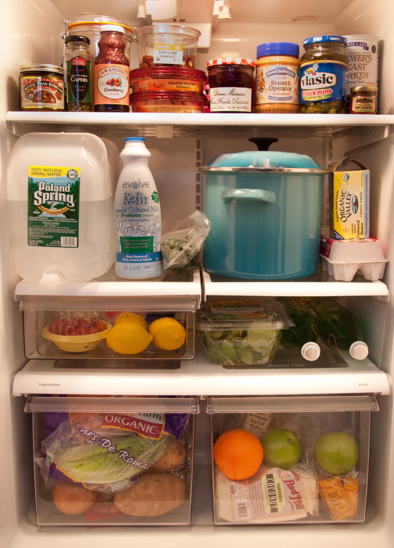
Question: How distant is the pot lid at 263,159 from the teal stock pot at 263,214? Answer in inches. Return JSON.
Answer: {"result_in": 3.8}

Question: How distant is the romaine lettuce bag at 107,447 from the r.w. knudsen cranberry bottle at 111,73? Answer in inches. Return JSON.
Answer: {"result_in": 27.0}

Question: How distant is the spot at 260,238 from the spot at 16,105? Answer in inches. Return JSON.
Answer: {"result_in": 19.9}

Question: How distant is the spot at 357,209 from the spot at 3,83? Answer in inches. Return JSON.
Answer: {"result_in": 26.5}

Question: What's the depth of the romaine lettuce bag at 107,447 in this frame? Answer in inches. Return JSON.
Answer: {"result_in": 43.3}

Question: the spot at 357,209 further than 33in from cam
Return JSON.
Answer: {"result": true}

Question: distance camera the pot lid at 263,159
Answer in inches. Return JSON.
Answer: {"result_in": 41.2}

